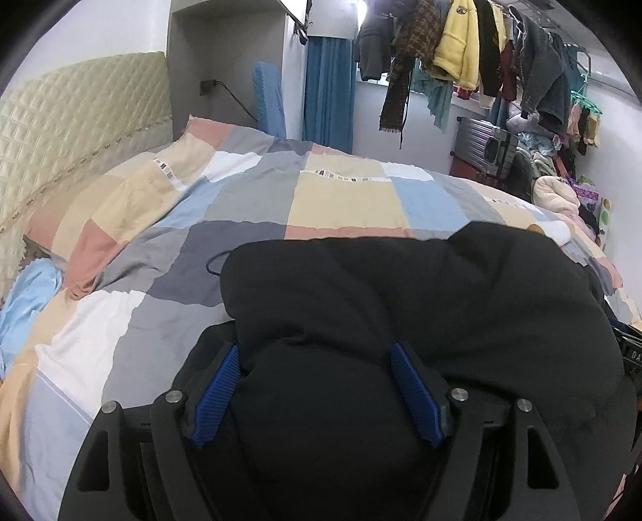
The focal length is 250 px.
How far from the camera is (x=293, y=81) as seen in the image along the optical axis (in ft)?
3.778

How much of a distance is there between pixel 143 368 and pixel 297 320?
192 millimetres

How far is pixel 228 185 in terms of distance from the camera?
20.41 inches

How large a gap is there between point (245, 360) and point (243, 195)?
44.4cm

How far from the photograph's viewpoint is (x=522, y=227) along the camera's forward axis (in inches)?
20.04

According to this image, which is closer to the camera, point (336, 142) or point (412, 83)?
point (412, 83)

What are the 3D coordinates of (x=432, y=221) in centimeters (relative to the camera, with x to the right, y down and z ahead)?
(24.1, -12.2, 46.9)

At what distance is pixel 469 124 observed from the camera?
1461mm

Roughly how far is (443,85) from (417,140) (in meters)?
0.765

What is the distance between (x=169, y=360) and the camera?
7.99 inches

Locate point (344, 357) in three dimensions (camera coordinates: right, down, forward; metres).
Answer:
(0.013, 0.037, 0.113)

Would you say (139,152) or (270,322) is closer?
(270,322)

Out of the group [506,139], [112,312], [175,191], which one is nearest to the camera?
[112,312]

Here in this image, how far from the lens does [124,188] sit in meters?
0.372

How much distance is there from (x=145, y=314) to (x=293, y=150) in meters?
0.686

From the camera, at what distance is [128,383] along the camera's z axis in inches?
6.90

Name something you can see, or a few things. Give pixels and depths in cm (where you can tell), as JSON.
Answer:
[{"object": "pillow", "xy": [120, 209], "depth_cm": 35.3}, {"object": "thin dark cord", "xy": [215, 263]}, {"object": "patchwork quilt", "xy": [341, 200], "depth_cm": 49.7}, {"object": "quilted cream headboard", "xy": [80, 116]}, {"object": "black garment", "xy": [401, 289]}, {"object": "grey alcove", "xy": [229, 60]}]

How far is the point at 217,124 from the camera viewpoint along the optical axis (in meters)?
0.684
